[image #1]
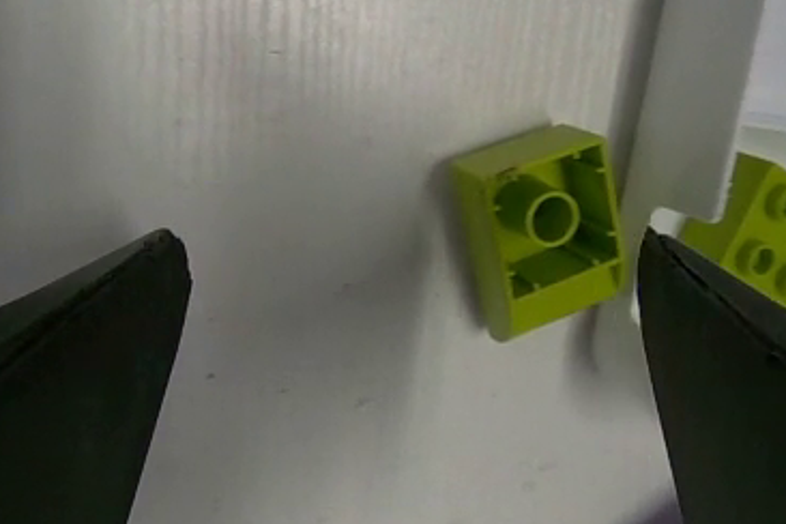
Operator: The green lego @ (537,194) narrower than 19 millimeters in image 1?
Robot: no
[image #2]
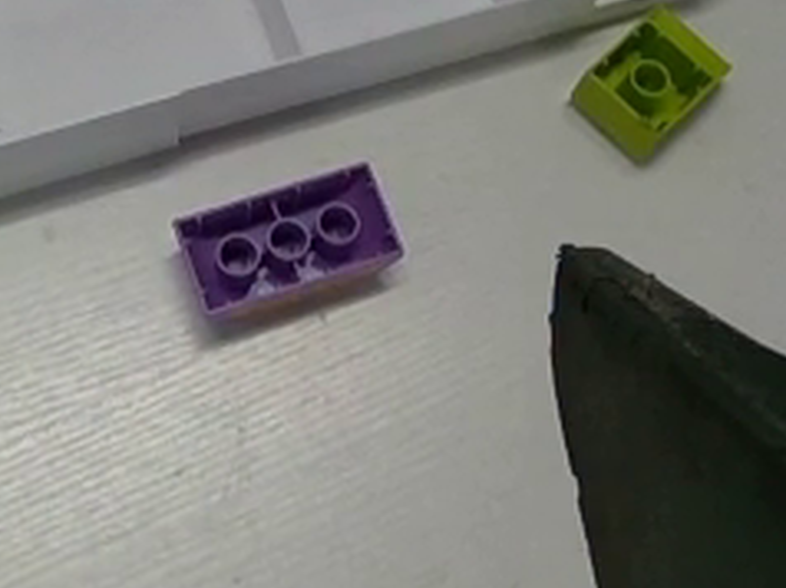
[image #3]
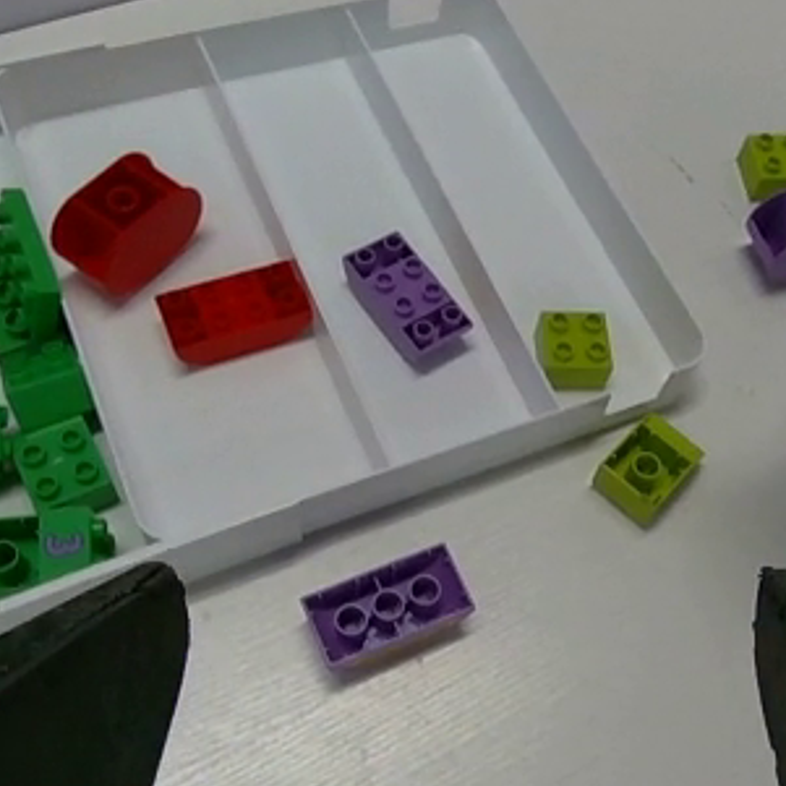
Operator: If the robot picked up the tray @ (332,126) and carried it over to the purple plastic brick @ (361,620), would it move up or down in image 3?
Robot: down
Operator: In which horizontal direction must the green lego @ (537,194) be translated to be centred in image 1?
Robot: left
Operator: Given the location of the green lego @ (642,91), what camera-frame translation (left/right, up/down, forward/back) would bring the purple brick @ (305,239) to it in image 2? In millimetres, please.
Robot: right 111, then up 46, then forward 26
